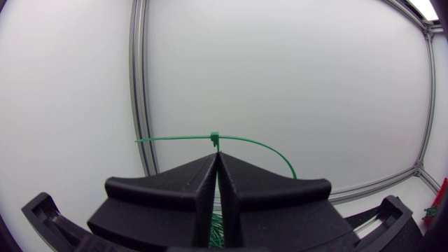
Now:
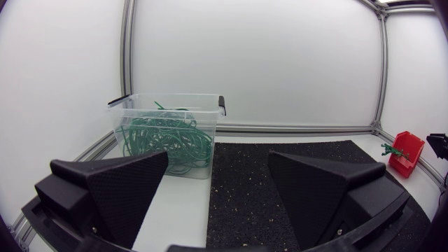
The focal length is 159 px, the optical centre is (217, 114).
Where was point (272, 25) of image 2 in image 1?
[336, 71]
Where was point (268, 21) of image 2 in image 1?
[331, 65]
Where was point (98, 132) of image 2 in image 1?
hidden
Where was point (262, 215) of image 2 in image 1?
out of view
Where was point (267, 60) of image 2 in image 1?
[328, 121]
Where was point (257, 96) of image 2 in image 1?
[312, 166]
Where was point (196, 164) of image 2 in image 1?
out of view
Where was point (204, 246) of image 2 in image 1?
out of view
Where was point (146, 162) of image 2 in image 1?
on the gripper
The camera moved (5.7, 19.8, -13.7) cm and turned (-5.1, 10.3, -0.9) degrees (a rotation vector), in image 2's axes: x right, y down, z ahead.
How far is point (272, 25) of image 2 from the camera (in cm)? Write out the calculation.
Same point in image 1: (336, 71)
Lens distortion: too large to triangulate
Estimated depth ~ 52.1 cm
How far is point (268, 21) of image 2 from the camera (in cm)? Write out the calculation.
Same point in image 1: (331, 65)
Lens distortion: too large to triangulate
Estimated depth ~ 51.7 cm
